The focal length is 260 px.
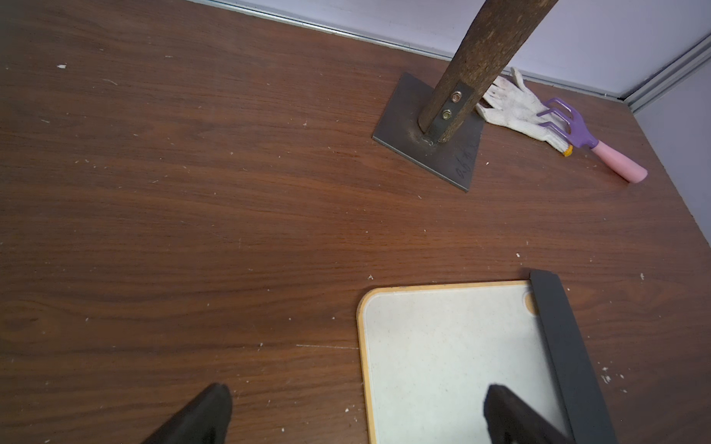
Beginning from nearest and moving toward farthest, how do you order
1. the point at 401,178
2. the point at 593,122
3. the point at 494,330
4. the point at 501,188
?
the point at 494,330 < the point at 401,178 < the point at 501,188 < the point at 593,122

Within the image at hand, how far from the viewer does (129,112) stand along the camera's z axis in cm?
26.5

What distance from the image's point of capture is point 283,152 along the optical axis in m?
0.290

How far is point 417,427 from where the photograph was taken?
0.689 ft

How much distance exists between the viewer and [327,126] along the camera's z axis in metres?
0.322

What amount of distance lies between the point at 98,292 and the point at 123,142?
0.134 meters

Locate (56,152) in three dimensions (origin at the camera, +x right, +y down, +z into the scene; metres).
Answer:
(-0.263, -0.057, 0.232)

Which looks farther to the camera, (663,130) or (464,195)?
(663,130)

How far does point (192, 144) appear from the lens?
267mm

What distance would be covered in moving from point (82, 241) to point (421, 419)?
1.023 feet

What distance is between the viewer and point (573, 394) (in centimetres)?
25.5

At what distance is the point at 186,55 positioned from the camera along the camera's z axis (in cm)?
31.4

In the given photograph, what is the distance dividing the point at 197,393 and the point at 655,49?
85.2 centimetres

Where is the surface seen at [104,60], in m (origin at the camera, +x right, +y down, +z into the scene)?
(-0.264, -0.158, 0.283)

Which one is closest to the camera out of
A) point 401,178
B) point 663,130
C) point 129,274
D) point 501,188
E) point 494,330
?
point 129,274

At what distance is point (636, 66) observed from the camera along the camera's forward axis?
52.4cm

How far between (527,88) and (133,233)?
0.613 metres

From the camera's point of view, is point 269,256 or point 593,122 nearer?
point 269,256

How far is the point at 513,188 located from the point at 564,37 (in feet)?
1.011

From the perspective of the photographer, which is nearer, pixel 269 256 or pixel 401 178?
pixel 269 256

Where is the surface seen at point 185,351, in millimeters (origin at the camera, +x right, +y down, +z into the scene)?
(-130, 93, 193)

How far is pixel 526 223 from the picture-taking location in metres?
0.343

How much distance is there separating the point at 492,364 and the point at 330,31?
1.503ft
